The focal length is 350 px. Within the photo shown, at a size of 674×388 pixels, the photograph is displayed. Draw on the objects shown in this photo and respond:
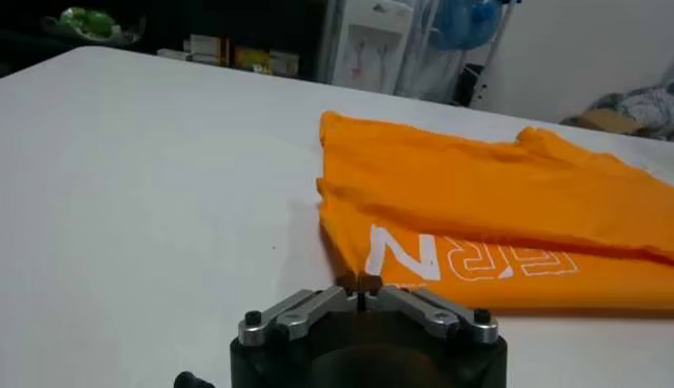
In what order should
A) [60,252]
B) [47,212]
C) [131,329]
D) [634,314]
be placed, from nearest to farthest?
[131,329]
[60,252]
[47,212]
[634,314]

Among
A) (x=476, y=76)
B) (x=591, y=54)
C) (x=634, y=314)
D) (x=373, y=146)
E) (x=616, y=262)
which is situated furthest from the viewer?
(x=591, y=54)

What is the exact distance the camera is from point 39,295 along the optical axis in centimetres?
19.0

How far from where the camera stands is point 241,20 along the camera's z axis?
170.8cm

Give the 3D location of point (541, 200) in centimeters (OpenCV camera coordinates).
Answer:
(22.2, 0.4, 37.9)

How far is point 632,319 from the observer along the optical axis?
0.26m

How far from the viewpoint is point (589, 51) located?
199.1cm

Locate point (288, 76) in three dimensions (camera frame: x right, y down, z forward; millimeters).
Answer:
(-265, -609, 1746)

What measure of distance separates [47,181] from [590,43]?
2535 millimetres

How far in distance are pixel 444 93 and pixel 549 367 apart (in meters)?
2.03

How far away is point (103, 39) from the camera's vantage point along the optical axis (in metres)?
1.45

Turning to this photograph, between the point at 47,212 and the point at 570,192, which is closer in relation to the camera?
the point at 47,212

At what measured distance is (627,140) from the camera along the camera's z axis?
682 millimetres

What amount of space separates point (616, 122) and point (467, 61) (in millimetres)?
935

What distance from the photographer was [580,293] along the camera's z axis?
10.27 inches

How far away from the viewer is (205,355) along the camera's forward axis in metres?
0.18

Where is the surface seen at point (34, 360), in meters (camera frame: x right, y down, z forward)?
(-0.146, 0.077, 0.164)

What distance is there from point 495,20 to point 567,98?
1069mm

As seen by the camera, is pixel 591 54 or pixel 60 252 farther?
pixel 591 54

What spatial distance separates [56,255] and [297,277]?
15.1 cm

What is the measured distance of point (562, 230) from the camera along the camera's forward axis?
33.4cm

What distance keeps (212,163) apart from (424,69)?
6.122ft

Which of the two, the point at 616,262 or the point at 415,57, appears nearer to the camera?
the point at 616,262
